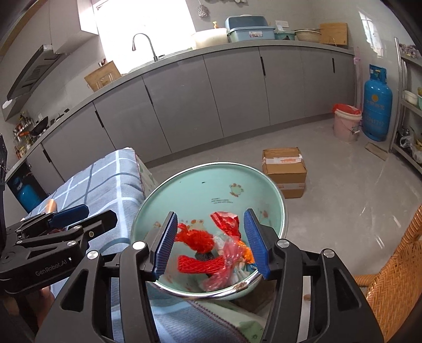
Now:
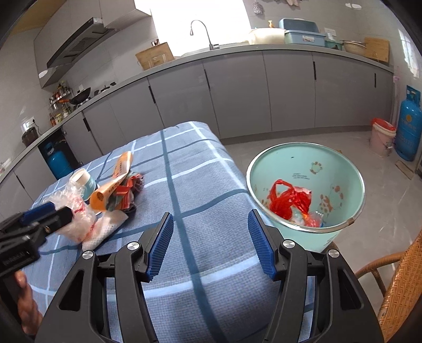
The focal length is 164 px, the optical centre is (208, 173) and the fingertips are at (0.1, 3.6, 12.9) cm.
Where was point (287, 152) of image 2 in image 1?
[195, 178]
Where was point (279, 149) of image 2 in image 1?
[182, 177]
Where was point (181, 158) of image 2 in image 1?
[94, 199]
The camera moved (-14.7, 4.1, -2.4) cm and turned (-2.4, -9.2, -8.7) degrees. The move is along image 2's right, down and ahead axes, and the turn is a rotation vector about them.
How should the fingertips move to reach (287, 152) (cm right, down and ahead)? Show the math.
Same point in image 1: (195, 178)
Lens distortion: too large to triangulate
Depth by eye ≈ 32.1 cm
Right of the camera ≈ 17.0 cm
Down from the camera ≈ -4.4 cm
Offset = (right, down, depth) − fingertips = (17.0, -4.4, 32.1) − (0.1, 3.6, 12.9) = (16.9, -8.0, 19.2) cm
Is that point where the fingertips would close? no
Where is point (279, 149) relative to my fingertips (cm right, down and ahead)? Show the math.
Same point in image 1: (182, 177)
Lens distortion: too large to triangulate
Depth by eye ≈ 31.7 cm
Right of the camera ≈ 14.7 cm
Down from the camera ≈ -4.8 cm
Offset = (right, down, depth) − fingertips = (14.7, -4.8, 31.7) − (0.1, 3.6, 12.9) = (14.6, -8.4, 18.8) cm
Is that point where the fingertips would close? no
